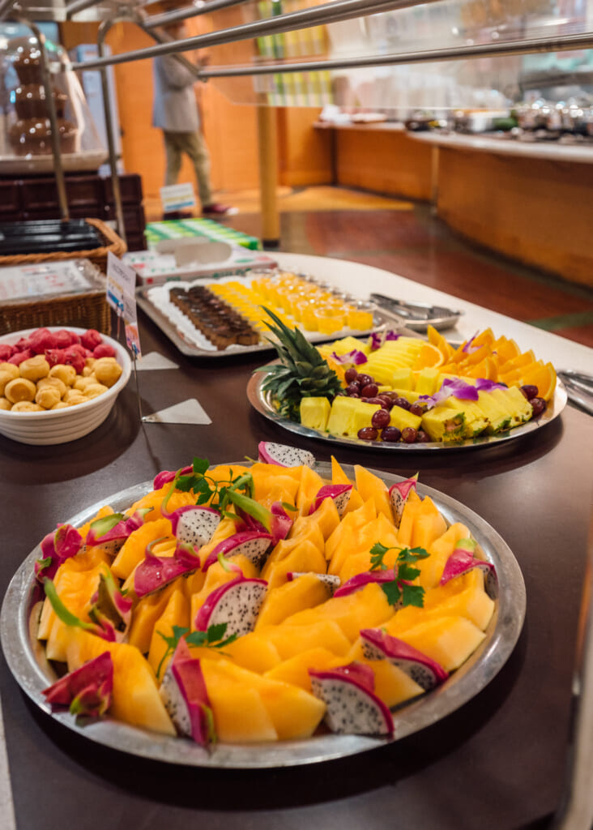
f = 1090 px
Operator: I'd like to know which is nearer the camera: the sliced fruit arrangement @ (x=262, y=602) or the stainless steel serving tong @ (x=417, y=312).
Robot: the sliced fruit arrangement
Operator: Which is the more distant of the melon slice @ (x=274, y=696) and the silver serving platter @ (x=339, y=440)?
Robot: the silver serving platter
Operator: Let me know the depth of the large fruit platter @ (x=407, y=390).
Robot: 1.38 m
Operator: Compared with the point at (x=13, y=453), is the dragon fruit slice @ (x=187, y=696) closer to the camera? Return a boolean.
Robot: true
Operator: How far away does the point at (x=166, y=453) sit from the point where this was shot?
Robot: 1.29 m
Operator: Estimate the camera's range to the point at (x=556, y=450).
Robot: 1.28 m
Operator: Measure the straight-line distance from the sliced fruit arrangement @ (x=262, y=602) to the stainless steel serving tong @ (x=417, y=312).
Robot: 0.97 m
